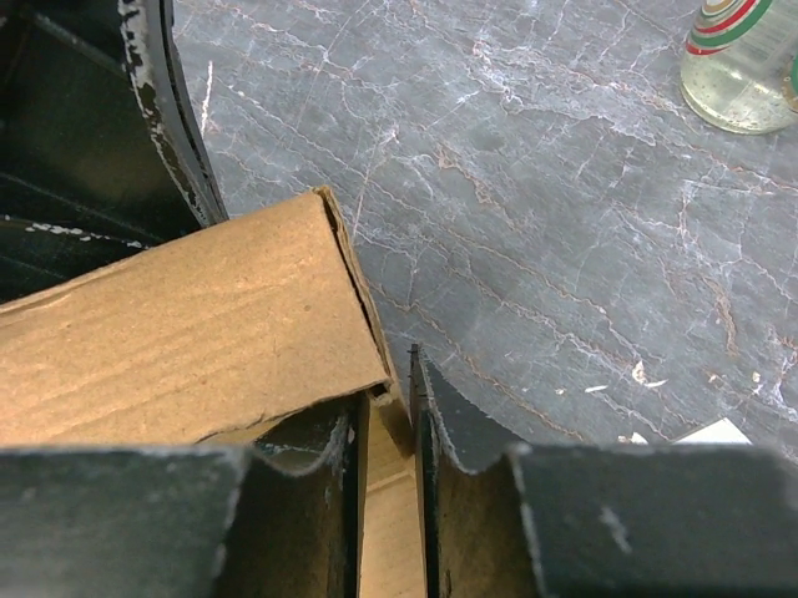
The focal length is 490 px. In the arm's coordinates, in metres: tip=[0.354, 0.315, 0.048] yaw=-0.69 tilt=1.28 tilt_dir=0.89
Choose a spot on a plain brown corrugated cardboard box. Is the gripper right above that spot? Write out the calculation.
Plain brown corrugated cardboard box: pixel (242, 323)
Spot straight below the gripper: (389, 359)
Error right in the image ≈ -0.024 m
Error up in the image ≈ -0.010 m, after correcting for the viewing angle (in raw pixels, the point is above the landing spot)
Image right, in the arm's axes = (cos(yaw), sin(yaw)) = (cos(-0.69), sin(-0.69)) = (0.771, -0.637)
Image up, in the arm's axes = (-sin(yaw), cos(yaw)) = (0.637, 0.771)
Move = error right * image right + error up * image up = -0.024 * (0.771, -0.637) + (-0.010) * (0.637, 0.771) = (-0.025, 0.008) m
New position = tip + move = (0.354, 0.315) + (-0.025, 0.008) = (0.329, 0.323) m
Length of the move = sqrt((-0.025)^2 + 0.008^2) = 0.026 m
Lined up (within 0.02 m)? 0.026 >= 0.02, so no
